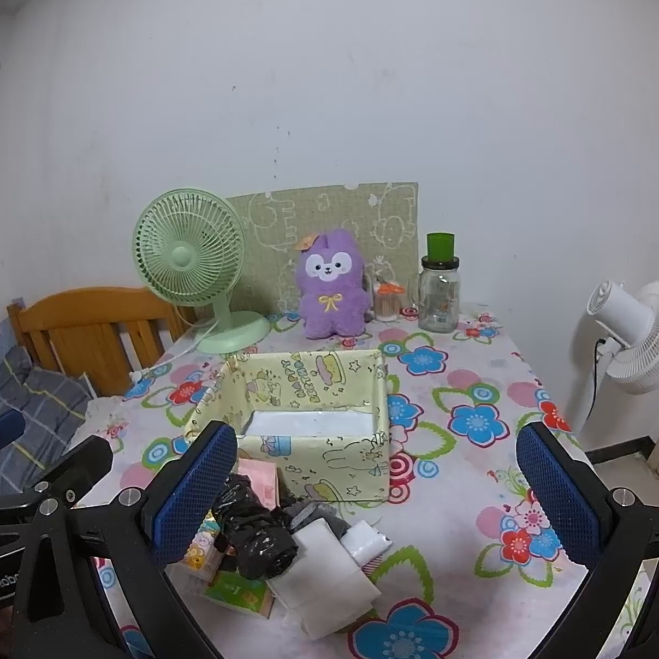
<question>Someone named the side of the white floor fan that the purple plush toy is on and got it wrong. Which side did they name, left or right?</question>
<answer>right</answer>
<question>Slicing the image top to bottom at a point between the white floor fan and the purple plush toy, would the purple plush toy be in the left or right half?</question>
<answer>left</answer>
